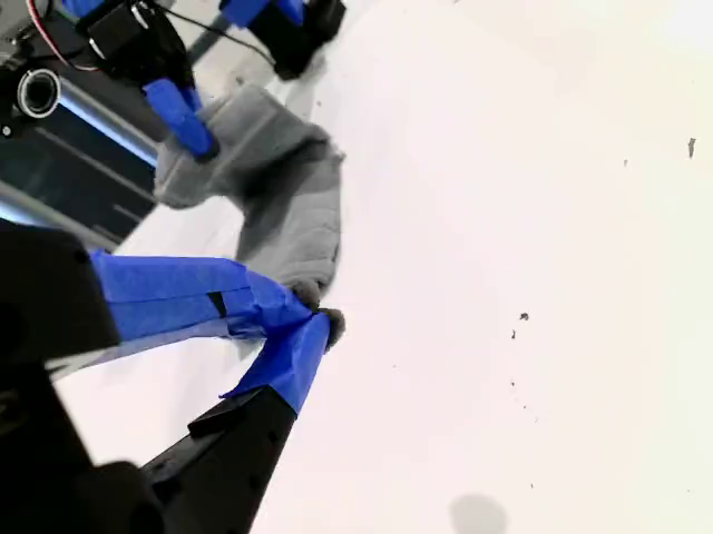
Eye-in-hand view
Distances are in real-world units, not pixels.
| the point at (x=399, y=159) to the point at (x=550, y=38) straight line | 11.6 centimetres. |
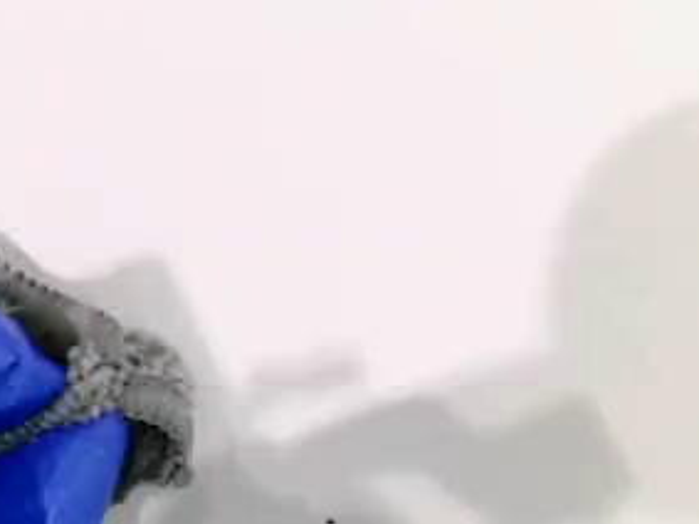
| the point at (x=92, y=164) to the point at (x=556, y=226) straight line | 5.7 centimetres. |
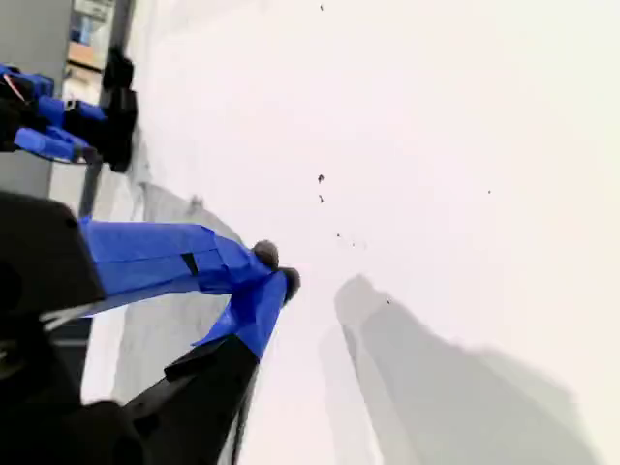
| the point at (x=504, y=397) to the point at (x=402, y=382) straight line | 3.2 centimetres. |
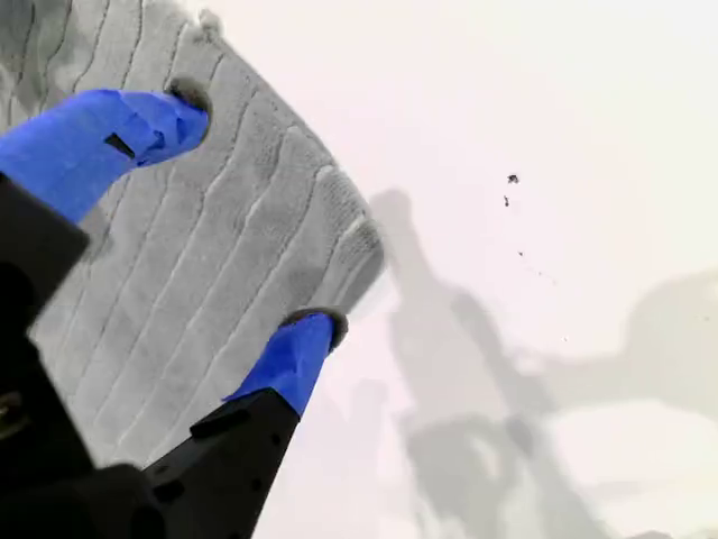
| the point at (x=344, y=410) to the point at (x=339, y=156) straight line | 12.1 centimetres. |
